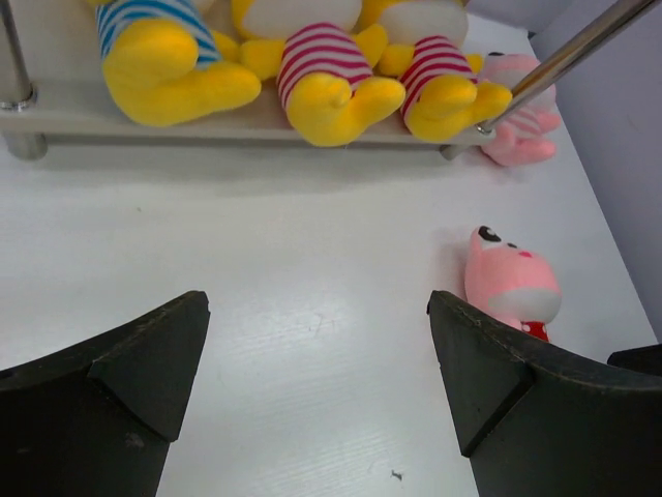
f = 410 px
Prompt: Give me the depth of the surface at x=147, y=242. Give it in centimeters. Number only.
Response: 33

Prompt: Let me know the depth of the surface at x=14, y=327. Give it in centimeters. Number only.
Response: 27

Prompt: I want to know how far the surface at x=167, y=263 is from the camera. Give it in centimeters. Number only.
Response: 33

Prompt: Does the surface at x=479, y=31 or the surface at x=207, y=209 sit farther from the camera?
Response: surface at x=479, y=31

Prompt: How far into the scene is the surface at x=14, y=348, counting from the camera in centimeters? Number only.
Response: 27

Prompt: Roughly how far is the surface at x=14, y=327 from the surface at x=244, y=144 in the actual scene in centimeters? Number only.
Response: 24

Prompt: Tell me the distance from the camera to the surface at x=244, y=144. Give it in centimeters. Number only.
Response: 41

